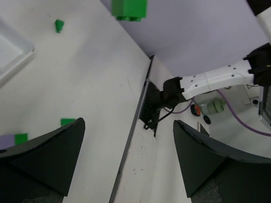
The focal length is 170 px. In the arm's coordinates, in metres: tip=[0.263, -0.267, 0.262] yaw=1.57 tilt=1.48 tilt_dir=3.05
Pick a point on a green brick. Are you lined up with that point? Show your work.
Green brick: at (129, 8)
Going straight down, the gripper lands at: (34, 162)
Gap right in the picture ~ -0.029 m, ignoring height (the point only appears right of the landing spot because of the viewpoint)
Gap up in the picture ~ 0.117 m
Picture right, in the arm's axes = (cos(yaw), sin(yaw)) = (cos(1.57), sin(1.57)) = (0.001, 1.000)
Picture up, in the arm's axes = (-sin(yaw), cos(yaw)) = (-1.000, 0.001)
Move = gap right * picture right + gap up * picture up = -0.029 * (0.001, 1.000) + 0.117 * (-1.000, 0.001) = (-0.117, -0.029) m
New position = tip + move = (0.263, -0.267) + (-0.117, -0.029) = (0.146, -0.296) m
Length of the move = sqrt((-0.117)**2 + (-0.029)**2) = 0.121 m
Lined up (within 0.02 m)? 0.121 >= 0.02, so no
